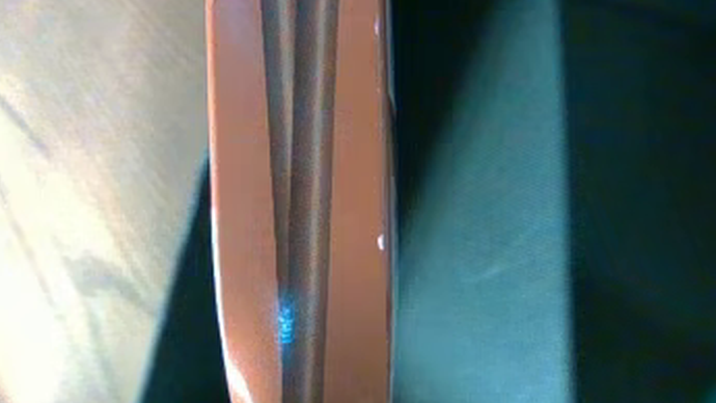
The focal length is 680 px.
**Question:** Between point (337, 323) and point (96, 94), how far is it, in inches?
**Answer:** approximately 12.4 inches

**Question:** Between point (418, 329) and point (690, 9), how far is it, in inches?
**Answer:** approximately 4.6 inches

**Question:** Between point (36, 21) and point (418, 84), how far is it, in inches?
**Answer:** approximately 11.2 inches

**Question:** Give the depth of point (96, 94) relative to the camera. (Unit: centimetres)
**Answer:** approximately 35.0 centimetres

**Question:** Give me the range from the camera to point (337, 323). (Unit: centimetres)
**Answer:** approximately 7.6 centimetres

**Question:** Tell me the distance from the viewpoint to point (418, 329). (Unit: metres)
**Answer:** approximately 0.217 metres

